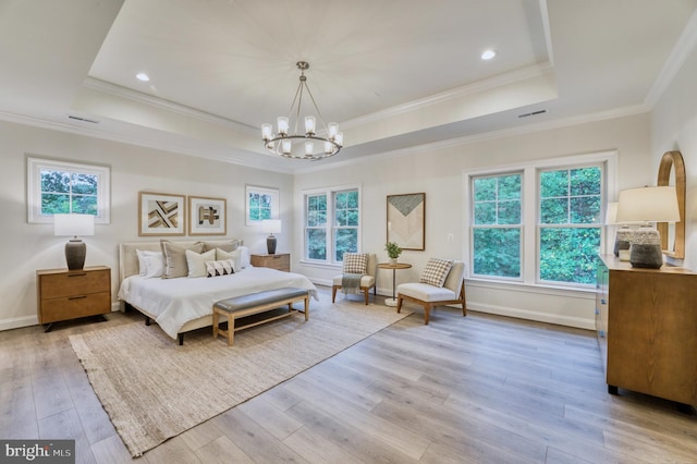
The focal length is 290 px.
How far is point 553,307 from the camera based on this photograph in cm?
398

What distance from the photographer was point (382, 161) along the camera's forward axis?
18.5ft

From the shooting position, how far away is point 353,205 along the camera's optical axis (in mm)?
6160

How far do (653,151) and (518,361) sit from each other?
2840 mm

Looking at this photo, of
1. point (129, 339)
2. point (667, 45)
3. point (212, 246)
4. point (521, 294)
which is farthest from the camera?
point (212, 246)

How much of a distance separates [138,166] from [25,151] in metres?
1.24

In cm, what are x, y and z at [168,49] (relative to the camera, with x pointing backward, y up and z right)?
(-291, 182, -180)

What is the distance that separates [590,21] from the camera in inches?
81.1

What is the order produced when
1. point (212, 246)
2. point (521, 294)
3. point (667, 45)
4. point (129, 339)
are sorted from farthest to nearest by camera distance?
point (212, 246) → point (521, 294) → point (129, 339) → point (667, 45)

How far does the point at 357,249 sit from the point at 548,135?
144 inches

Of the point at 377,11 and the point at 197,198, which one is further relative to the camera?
the point at 197,198

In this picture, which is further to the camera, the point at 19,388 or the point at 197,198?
the point at 197,198

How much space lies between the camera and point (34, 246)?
153 inches

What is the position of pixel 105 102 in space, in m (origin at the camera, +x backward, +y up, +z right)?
(-3.71, 1.65, -3.11)

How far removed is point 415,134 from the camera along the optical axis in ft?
14.5

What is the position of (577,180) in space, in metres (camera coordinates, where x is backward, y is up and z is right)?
(-3.93, 0.70, 3.09)

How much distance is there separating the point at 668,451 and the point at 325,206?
581 centimetres

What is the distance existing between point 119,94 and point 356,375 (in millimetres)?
4506

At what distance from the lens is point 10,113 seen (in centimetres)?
366

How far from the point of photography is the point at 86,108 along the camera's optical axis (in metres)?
3.58

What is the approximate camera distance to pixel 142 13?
242 cm

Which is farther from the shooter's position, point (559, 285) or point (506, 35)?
point (559, 285)

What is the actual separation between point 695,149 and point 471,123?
86.5 inches
